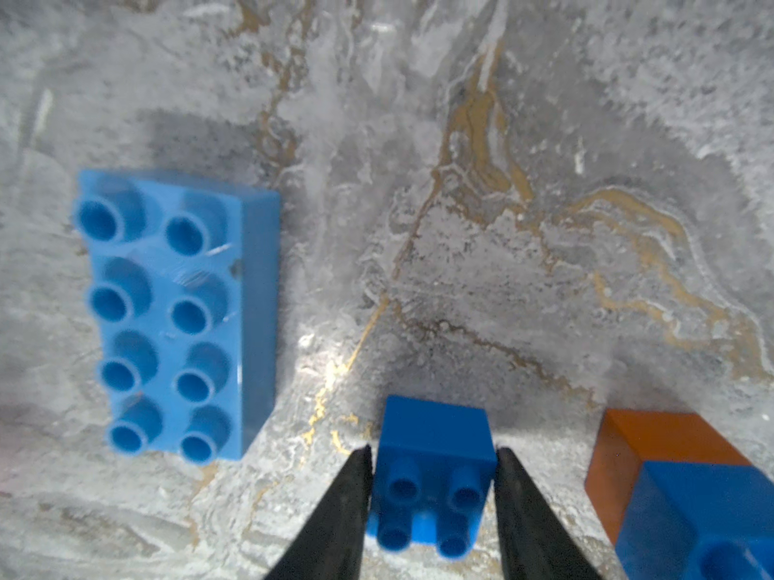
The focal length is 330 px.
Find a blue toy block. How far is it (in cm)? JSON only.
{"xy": [437, 456], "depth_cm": 8.3}
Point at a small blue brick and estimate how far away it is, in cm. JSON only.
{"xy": [711, 524], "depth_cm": 7.0}
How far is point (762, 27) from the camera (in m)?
0.075
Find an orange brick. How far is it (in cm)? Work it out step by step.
Pixel: (640, 436)
Endpoints: (586, 491), (705, 421)
Size in pixels = √((705 - 586)² + (491 - 421)²) = 138 px
Physical size ≈ 4.2 cm
Distance from the camera = focal length · physical size / size in pixels = 330 · 4.2 / 138 = 10.0 cm
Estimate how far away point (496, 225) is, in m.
0.087
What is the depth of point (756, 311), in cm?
9.5
